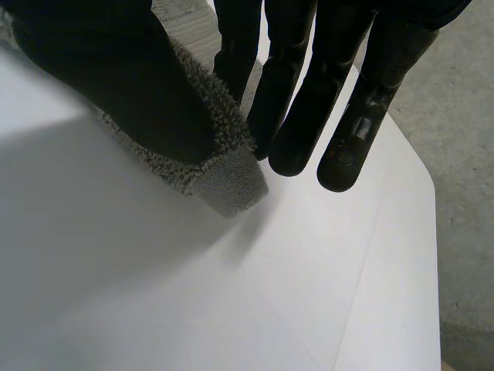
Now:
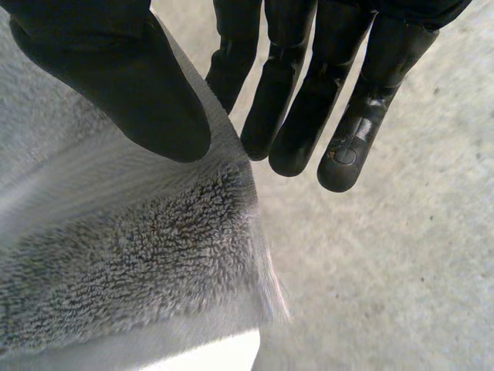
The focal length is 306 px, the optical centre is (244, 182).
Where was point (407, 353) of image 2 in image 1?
out of view
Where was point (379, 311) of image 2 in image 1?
out of view
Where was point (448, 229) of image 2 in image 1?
out of view
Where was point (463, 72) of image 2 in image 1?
out of view
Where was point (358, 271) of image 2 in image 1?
out of view
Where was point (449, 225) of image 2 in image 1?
out of view
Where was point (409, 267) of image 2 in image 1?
out of view
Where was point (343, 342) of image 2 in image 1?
out of view
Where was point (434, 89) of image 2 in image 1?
out of view
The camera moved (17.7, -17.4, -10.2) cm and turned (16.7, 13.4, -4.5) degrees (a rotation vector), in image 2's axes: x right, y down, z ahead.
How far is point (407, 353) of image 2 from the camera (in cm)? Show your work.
Match in image 1: out of view, so can't triangulate
Depth by eye: about 66.3 cm
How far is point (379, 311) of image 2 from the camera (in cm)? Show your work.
Match in image 1: out of view, so can't triangulate
Depth by eye: about 66.8 cm
